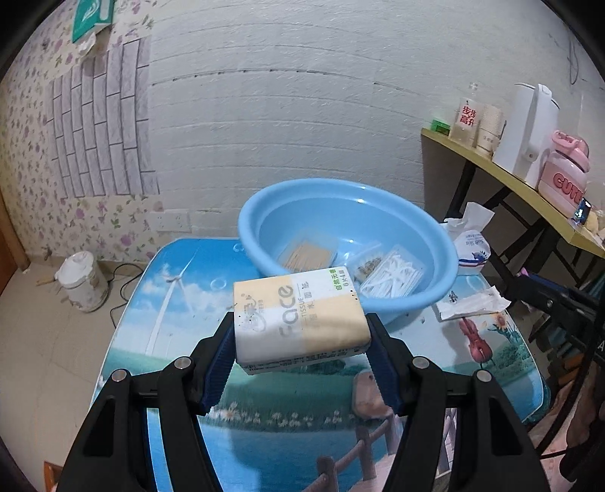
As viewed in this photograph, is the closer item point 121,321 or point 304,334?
point 304,334

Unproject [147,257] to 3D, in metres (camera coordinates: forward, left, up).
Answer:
(0.894, 0.707, -0.004)

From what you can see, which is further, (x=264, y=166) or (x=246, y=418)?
(x=264, y=166)

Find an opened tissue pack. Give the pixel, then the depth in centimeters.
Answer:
(468,246), 33.5 centimeters

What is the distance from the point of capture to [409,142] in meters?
0.638

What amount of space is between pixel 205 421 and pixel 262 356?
0.449ft

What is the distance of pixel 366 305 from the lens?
15.6 cm

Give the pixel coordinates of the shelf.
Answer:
[506,178]

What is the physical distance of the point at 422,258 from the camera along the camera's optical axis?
273mm

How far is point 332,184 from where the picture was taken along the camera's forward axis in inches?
13.72

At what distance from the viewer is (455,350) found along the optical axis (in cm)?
22.8

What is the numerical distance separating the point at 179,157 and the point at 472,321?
33.76 inches

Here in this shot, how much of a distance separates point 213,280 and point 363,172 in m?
0.609

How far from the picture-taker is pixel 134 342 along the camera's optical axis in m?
0.199

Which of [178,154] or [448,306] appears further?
[178,154]

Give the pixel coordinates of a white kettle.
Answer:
[526,133]

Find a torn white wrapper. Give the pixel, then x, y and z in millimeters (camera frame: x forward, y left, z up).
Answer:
[468,305], at (267, -239, -69)

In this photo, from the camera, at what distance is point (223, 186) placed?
719 mm

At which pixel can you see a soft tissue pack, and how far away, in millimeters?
(298, 316), 104 millimeters

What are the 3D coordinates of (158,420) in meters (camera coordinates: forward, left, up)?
(0.141, 0.130, -0.148)

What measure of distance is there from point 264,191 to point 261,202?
2.1 cm

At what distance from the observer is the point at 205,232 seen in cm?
83.1

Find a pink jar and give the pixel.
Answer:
(565, 176)
